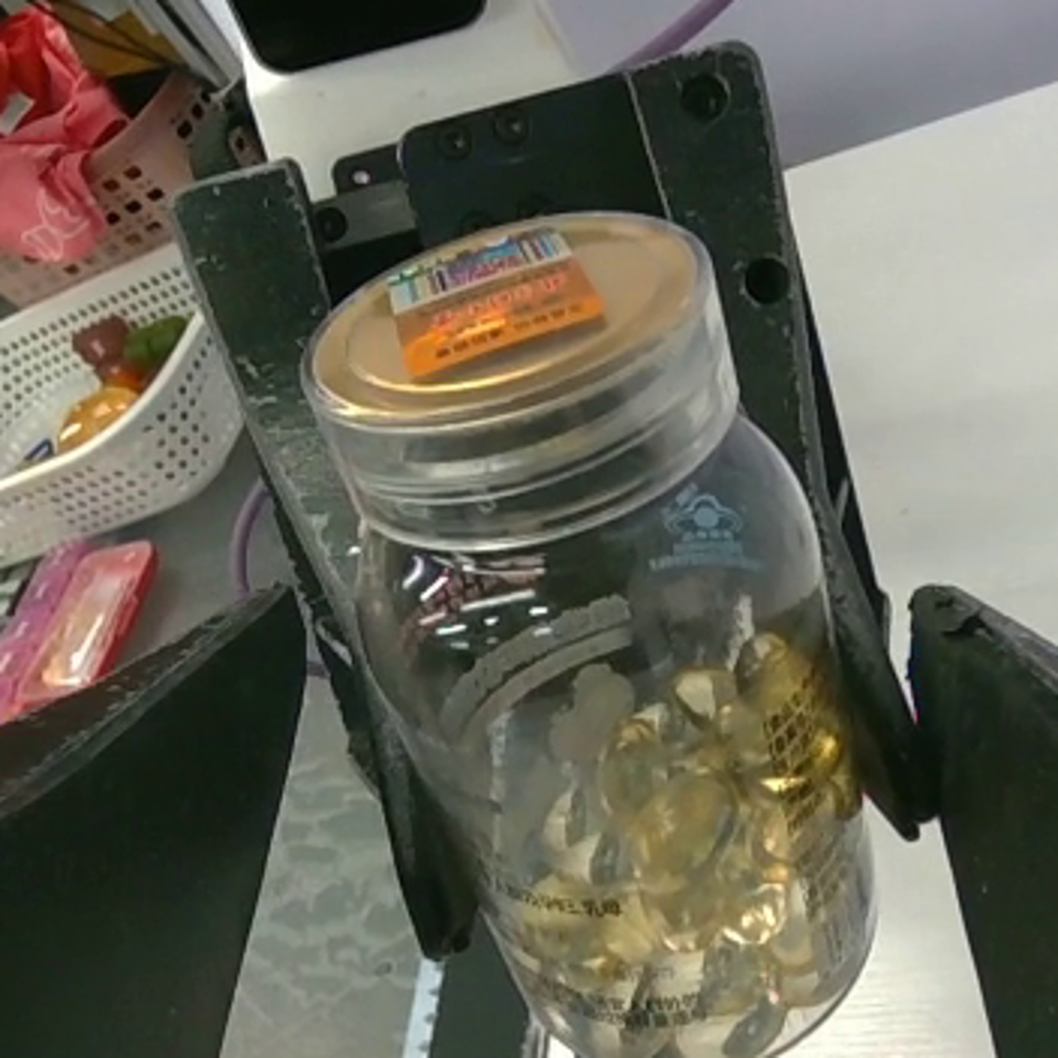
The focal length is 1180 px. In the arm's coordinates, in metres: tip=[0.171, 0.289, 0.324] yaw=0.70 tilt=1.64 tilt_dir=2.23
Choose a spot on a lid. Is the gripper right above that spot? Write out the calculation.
Lid: pixel (530, 380)
Where the gripper would land: (604, 608)
Offset right in the picture ≈ 0.019 m (as if seen from straight overhead; perspective puts the point's pixel left of the landing spot)
Offset up in the picture ≈ -0.021 m (as if seen from straight overhead; perspective puts the point's pixel above the landing spot)
Picture right, in the arm's axes = (cos(yaw), sin(yaw)) = (cos(0.70), sin(0.70)) = (0.765, 0.644)
Picture up, in the arm's axes = (-sin(yaw), cos(yaw)) = (-0.644, 0.765)
Move = offset right · picture right + offset up · picture up = 0.019 · (0.765, 0.644) + (-0.021) · (-0.644, 0.765) = (0.028, -0.004) m
Target = tip + move = (0.171, 0.289) + (0.028, -0.004) = (0.199, 0.285) m
Length of the move = √(0.028² + (-0.004)²) = 0.028 m
Lined up (within 0.02 m)? 0.028 ≥ 0.02, so no
